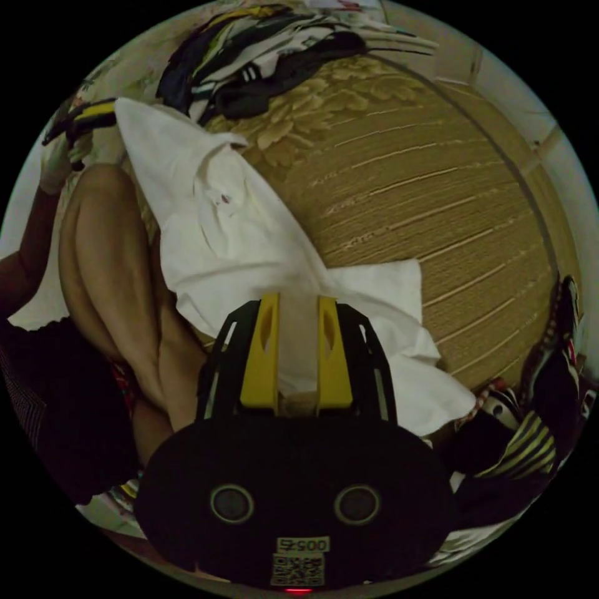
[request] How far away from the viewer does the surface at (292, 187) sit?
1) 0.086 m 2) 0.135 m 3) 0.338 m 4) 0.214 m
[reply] 4) 0.214 m
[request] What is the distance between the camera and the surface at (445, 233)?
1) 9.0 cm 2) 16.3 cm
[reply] 2) 16.3 cm
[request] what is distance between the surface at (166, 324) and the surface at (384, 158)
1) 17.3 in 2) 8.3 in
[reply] 1) 17.3 in
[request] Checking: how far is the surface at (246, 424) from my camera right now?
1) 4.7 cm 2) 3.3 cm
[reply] 1) 4.7 cm
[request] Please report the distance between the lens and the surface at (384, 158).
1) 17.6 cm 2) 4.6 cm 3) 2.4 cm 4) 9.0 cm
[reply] 1) 17.6 cm
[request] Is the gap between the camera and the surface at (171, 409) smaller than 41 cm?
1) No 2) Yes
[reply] 2) Yes
